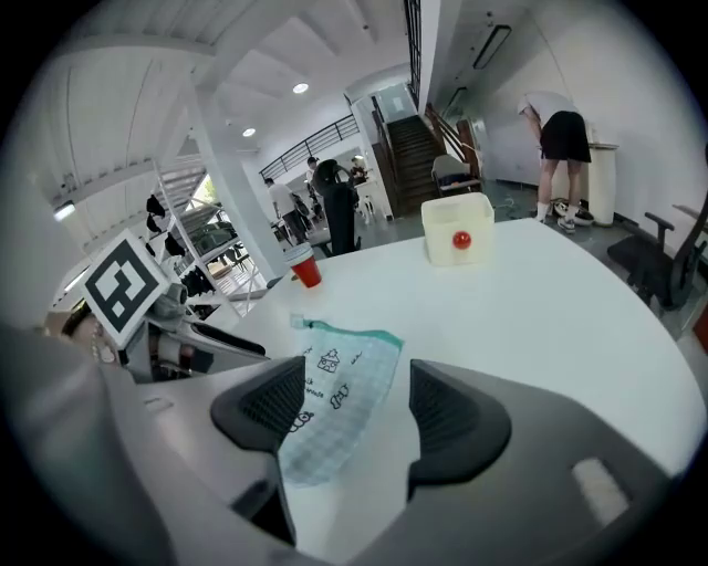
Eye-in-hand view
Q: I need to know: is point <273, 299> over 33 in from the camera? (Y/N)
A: N
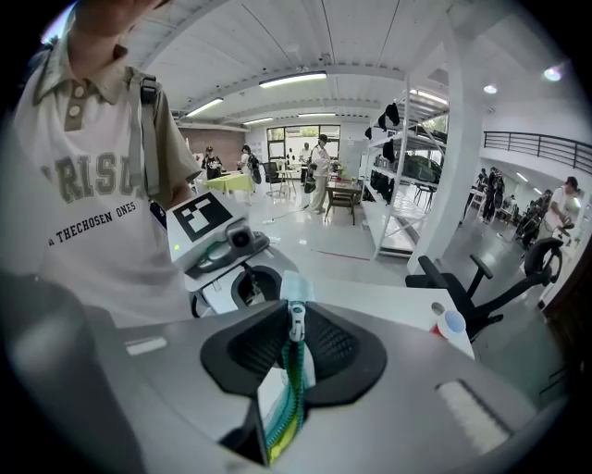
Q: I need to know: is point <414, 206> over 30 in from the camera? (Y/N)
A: Y
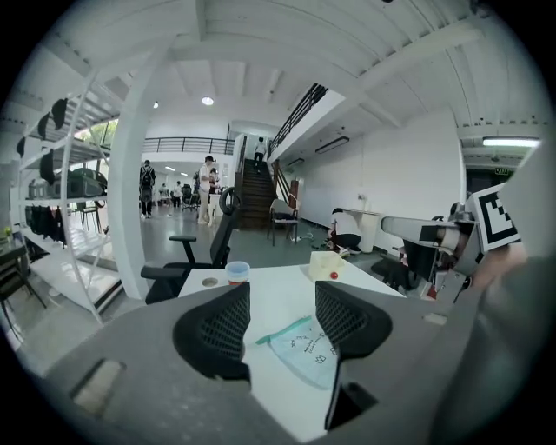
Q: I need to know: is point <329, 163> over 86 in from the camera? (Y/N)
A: Y
